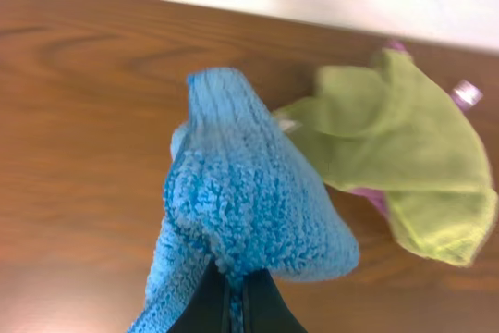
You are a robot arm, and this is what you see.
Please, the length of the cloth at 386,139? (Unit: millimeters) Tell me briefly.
At full length, the cloth at 386,139 measures close to 259mm.
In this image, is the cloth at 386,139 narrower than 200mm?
Yes.
